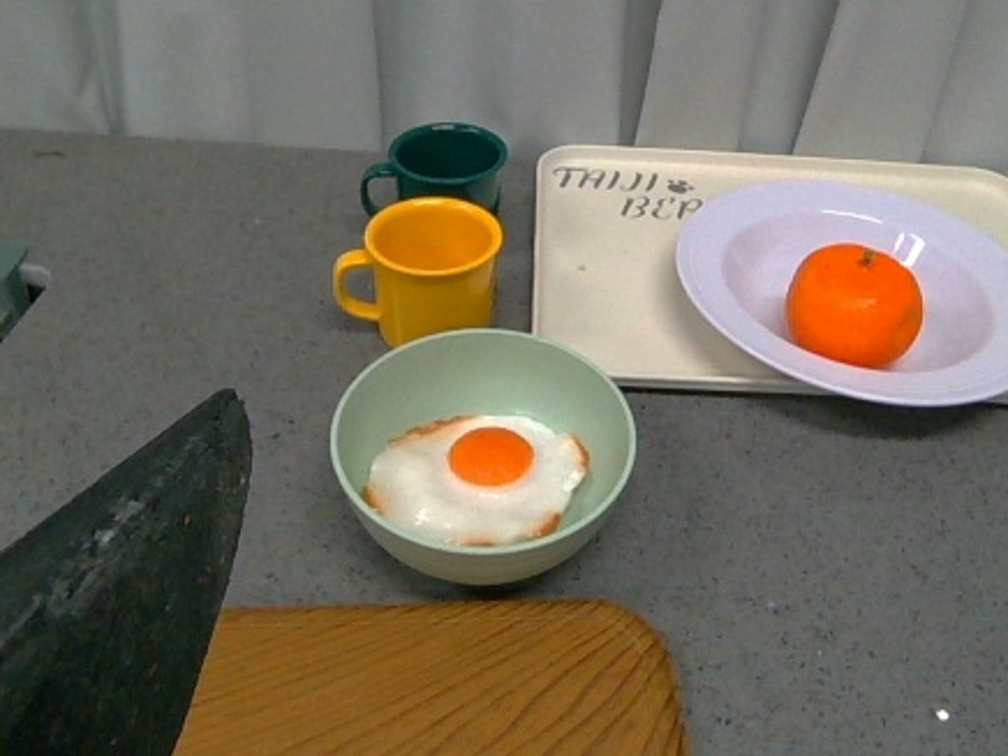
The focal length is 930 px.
With the camera turning leftward, would whatever is at the centre of the current view leave the shot later or earlier than the plate at pixel (983, 341)?
[1] earlier [2] later
2
Suppose the picture is shown in a mirror. Does the plate at pixel (983, 341) then appear on the right?
[1] yes [2] no
2
